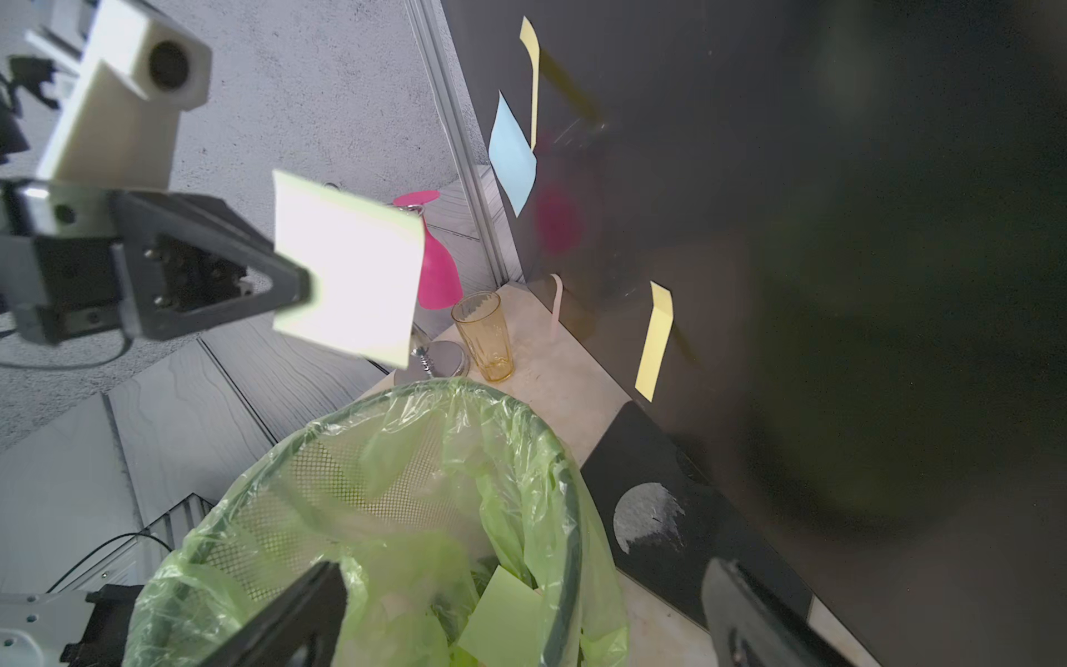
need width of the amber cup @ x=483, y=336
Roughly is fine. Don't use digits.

Seven centimetres.

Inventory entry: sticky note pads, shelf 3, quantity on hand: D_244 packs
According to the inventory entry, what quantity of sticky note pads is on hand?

The quantity on hand is D_244 packs.

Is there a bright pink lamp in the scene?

Yes, there is.

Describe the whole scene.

A robotic gripper holds a pale paper note above a mesh bin lined with a translucent green bag. Beside it is a dark glossy panel with several paper notes stuck to it, and a pink lamp and an amber glass stand on a light surface behind the bin.

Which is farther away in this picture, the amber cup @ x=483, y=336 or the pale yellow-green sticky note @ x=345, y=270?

The amber cup.

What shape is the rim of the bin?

The rim of the bin is round.

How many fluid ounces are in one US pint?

There are 16 US fluid ounces in one US pint.

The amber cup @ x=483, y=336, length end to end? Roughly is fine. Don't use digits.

Fourteen centimetres.

